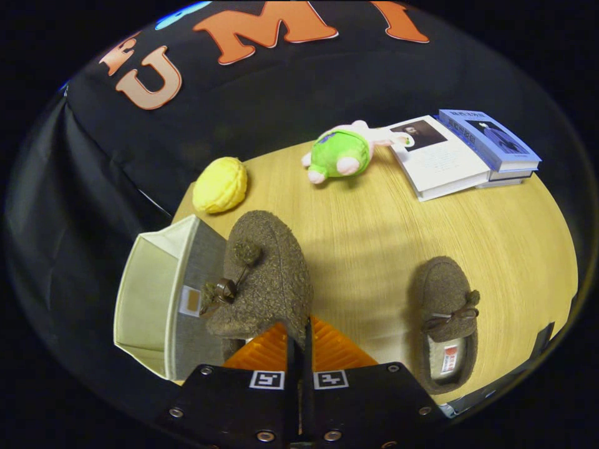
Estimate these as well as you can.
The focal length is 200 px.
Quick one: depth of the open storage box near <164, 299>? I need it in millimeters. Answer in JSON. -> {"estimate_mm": 319}
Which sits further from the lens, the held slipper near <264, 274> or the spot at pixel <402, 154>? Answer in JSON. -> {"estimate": "spot at pixel <402, 154>"}
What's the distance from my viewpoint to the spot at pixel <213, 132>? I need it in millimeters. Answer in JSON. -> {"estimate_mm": 613}
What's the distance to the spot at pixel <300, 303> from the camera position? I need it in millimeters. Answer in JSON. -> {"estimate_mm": 127}
